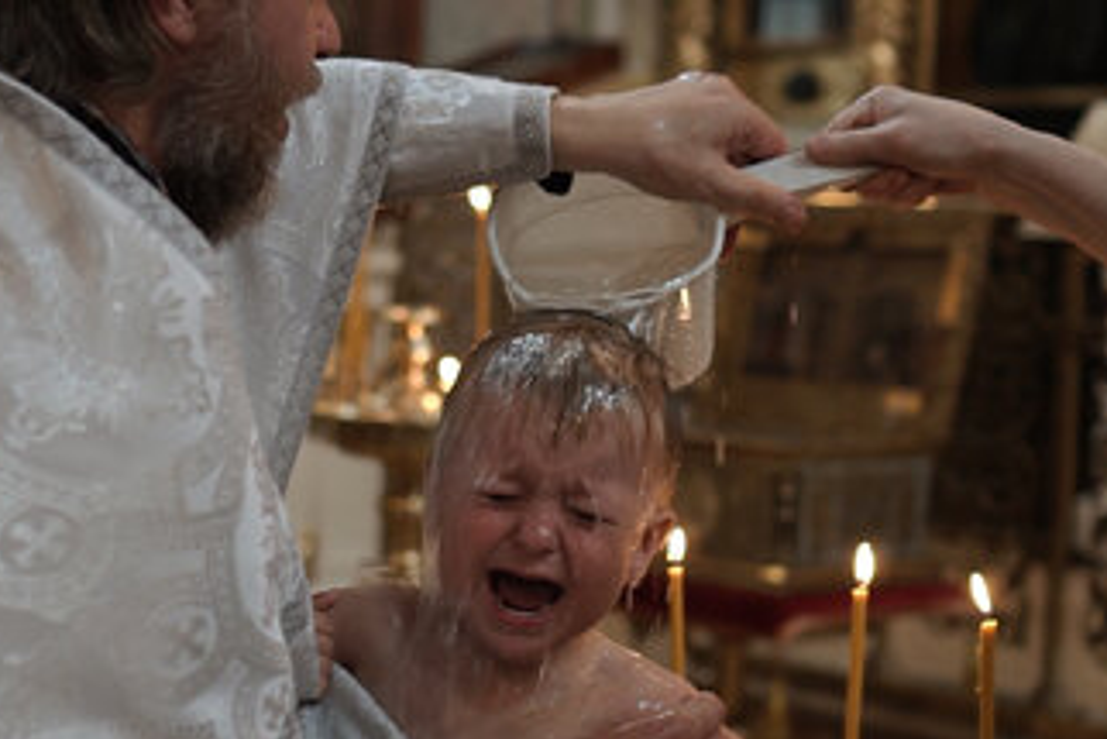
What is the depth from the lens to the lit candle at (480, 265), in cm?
227.3
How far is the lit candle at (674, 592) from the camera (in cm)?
220.0
